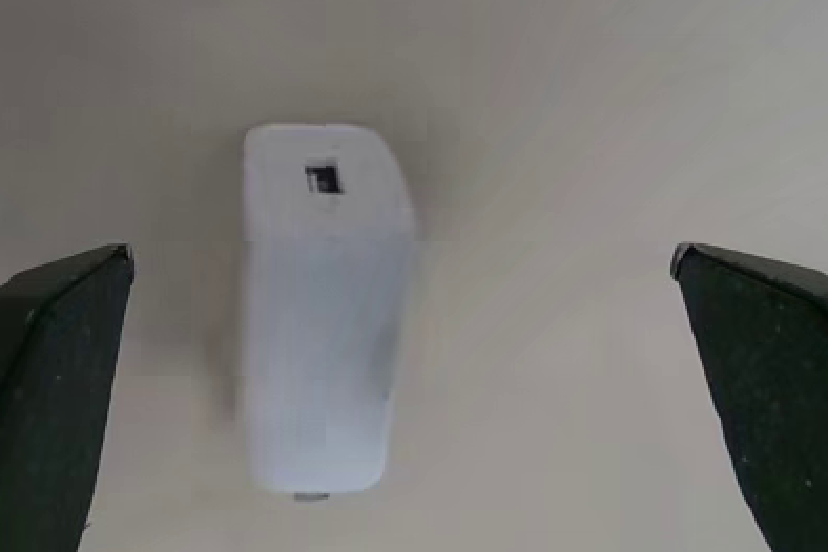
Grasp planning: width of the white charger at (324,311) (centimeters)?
2.1cm

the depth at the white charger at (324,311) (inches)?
4.2in

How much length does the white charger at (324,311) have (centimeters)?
5.6cm

